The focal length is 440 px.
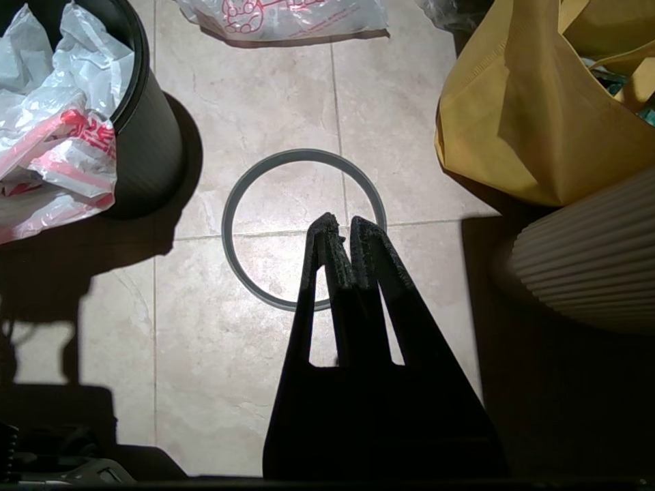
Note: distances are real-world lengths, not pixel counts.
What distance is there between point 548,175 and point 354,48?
0.398m

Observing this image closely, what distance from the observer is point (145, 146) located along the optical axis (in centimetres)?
52.0

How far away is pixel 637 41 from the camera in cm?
47.1

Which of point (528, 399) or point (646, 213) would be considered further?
point (528, 399)

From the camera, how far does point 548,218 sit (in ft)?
1.917

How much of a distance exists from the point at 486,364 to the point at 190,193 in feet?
1.727

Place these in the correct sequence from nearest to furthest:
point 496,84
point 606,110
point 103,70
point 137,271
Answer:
point 606,110 → point 103,70 → point 496,84 → point 137,271

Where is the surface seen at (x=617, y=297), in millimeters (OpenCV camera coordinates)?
(299, 54, 461)

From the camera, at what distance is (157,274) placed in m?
0.671

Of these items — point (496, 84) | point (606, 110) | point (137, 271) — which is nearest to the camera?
point (606, 110)

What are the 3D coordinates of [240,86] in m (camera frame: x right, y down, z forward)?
(-0.149, -0.270, 0.743)

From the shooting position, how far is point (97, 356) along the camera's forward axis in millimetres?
643

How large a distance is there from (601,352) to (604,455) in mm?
146

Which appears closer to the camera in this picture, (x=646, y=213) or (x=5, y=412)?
(x=646, y=213)

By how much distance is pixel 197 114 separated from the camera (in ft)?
2.385

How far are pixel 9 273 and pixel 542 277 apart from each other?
2.526 ft

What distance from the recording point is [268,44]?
2.515 ft

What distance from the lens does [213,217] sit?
69.2cm

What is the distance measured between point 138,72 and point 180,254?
0.319 metres

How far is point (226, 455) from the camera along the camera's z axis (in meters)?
0.621

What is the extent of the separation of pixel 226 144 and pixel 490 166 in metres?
0.413

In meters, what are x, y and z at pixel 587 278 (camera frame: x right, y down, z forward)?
(0.279, 0.036, 0.480)
